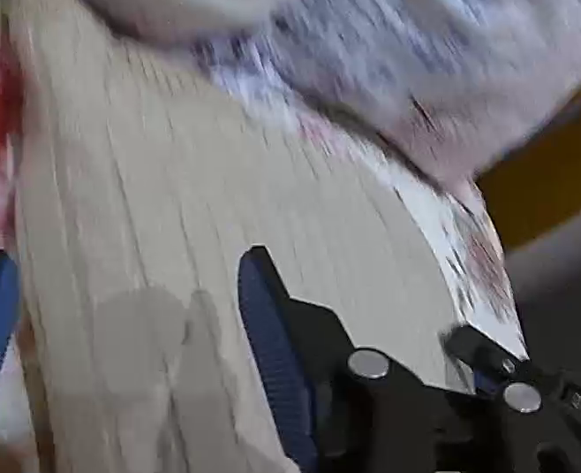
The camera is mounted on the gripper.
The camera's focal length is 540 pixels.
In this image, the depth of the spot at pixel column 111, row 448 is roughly 12.0 cm.
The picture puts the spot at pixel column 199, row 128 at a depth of 21.9 cm.
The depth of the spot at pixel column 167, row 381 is 13.6 cm.
